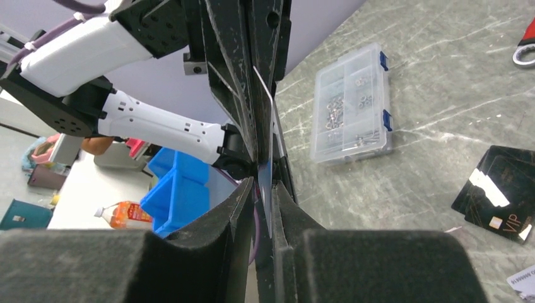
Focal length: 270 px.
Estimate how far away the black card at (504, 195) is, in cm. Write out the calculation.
Actual size ≈ 8.6 cm
Edge pixels: (495, 233), (514, 159)
Apparent size = sqrt((514 - 495)^2 + (233 - 159)^2) = 76 px
Distance from the camera = focal length * actual size / apparent size = 270 * 8.6 / 76 = 30.6 cm
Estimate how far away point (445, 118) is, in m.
0.38
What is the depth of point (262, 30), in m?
0.16
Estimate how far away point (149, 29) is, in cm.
26.1
